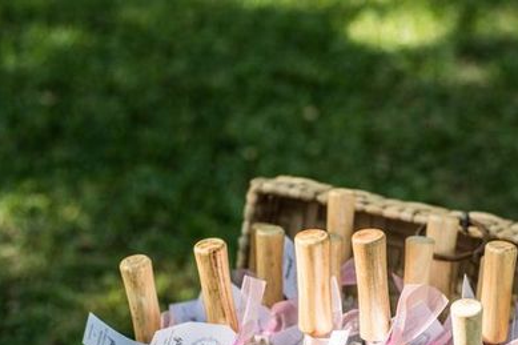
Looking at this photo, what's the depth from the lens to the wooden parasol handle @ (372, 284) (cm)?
134.0 centimetres
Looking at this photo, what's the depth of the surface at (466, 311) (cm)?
128.1 centimetres
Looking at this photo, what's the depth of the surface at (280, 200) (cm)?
163.2 centimetres
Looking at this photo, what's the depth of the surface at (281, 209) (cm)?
164.1 centimetres
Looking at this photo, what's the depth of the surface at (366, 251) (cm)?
132.1 centimetres
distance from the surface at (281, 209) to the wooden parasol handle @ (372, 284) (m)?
0.324 metres
